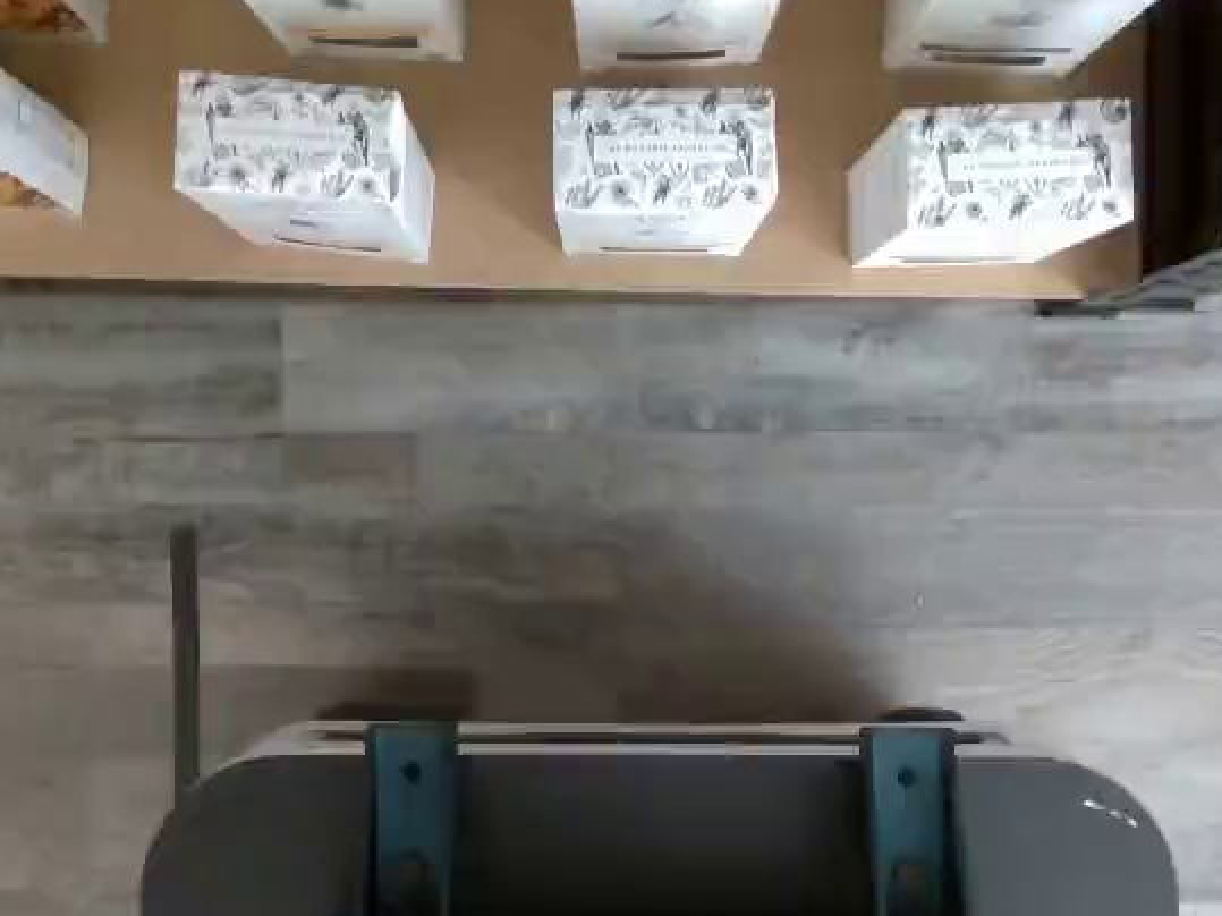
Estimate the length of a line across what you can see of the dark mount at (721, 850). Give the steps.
Physical span ≈ 49.5 cm
Edges: (148, 850), (1168, 850)
Span in pixels = 1168 − 148 = 1020 px
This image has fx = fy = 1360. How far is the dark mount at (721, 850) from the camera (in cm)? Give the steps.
Distance = focal length × physical span ÷ span in pixels = 1360 × 49.5 ÷ 1020 = 66.0 cm
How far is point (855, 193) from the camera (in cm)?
89.1
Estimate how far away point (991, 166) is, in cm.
76.7
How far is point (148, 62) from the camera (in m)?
0.912
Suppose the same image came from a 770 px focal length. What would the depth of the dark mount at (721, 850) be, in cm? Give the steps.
Distance = focal length × physical span ÷ span in pixels = 770 × 49.5 ÷ 1020 = 37.4 cm
